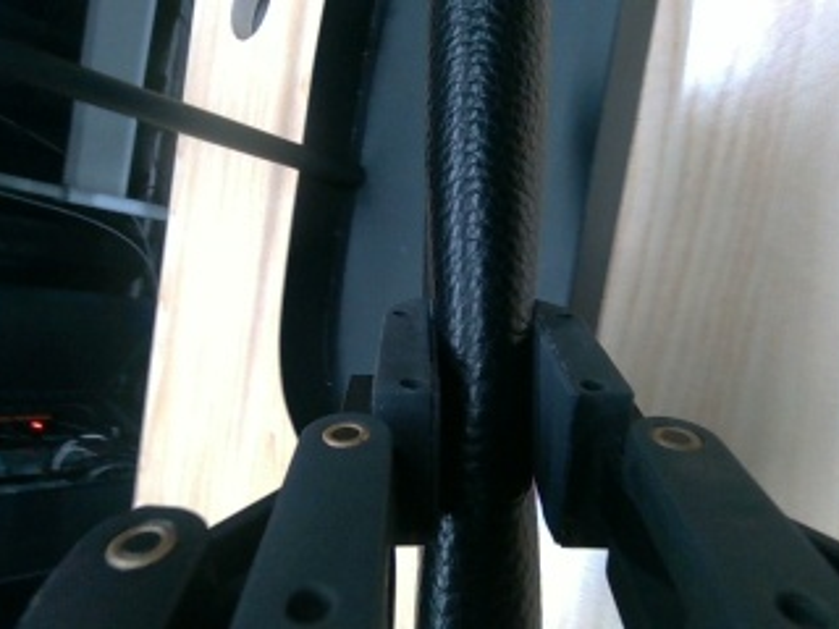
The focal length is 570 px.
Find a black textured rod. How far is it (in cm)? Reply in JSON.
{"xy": [478, 593], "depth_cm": 8.7}
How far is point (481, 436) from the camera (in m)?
0.090
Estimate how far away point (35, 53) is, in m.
0.190
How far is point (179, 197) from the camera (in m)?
0.433
